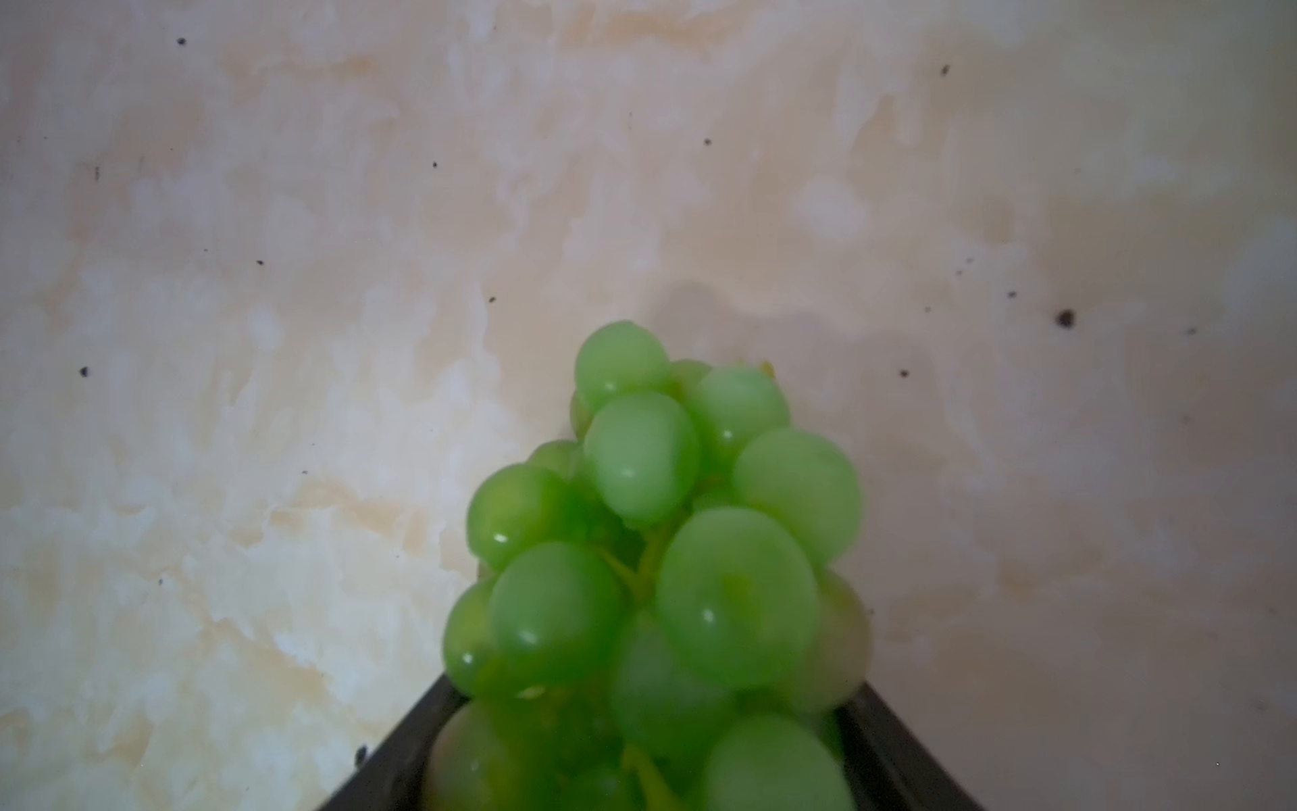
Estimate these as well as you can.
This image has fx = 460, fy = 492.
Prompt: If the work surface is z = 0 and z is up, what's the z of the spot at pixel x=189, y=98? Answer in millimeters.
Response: 0 millimeters

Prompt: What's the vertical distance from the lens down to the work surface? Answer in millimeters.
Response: 108 millimeters

